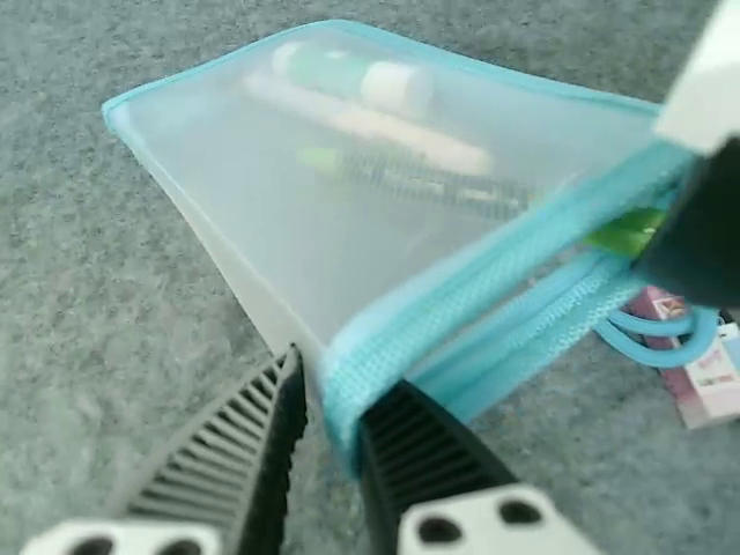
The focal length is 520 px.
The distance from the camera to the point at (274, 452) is 94 mm.
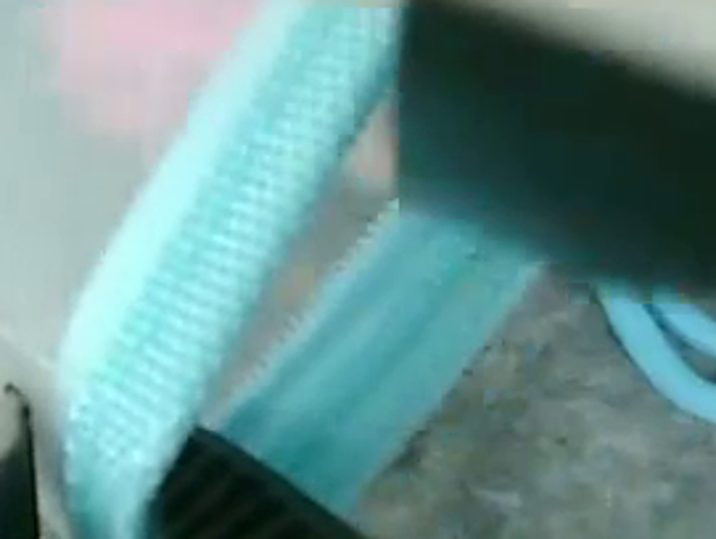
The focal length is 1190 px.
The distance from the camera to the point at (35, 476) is 124 mm.
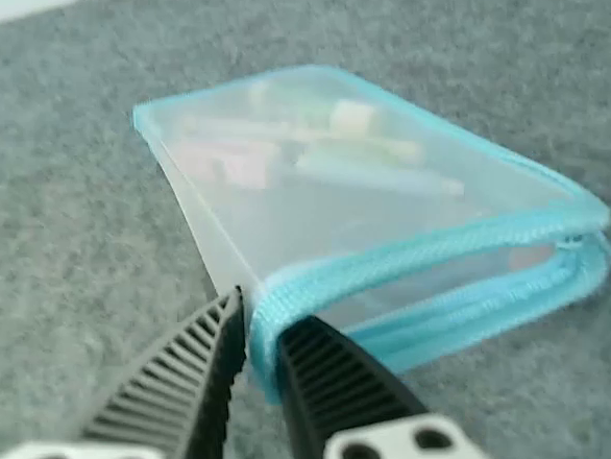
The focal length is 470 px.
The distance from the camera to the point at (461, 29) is 303 mm.
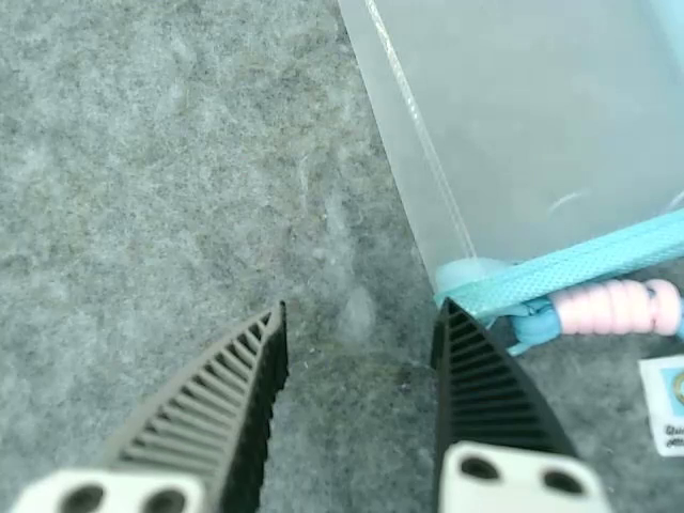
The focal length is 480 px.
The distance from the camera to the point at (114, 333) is 142 mm.
